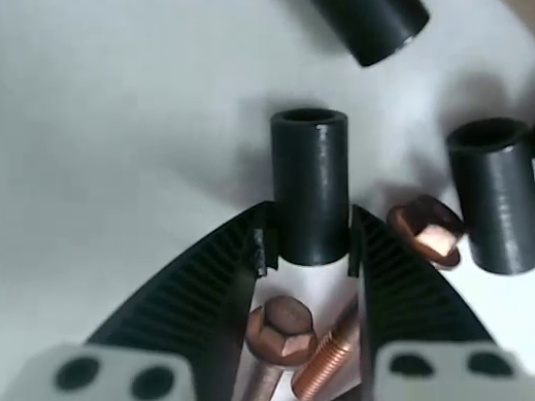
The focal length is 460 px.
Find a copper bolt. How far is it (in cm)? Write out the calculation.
Position in the image: (280, 338)
Edge pixels: (249, 347), (314, 350)
Span in pixels = sqrt((314 - 249)^2 + (350 - 347)^2) = 65 px
Actual span: about 1.8 cm
Depth = focal length * actual span / span in pixels = 460 * 1.8 / 65 = 12.7 cm
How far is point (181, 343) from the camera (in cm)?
8.5
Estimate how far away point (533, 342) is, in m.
0.142
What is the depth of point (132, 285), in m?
0.134
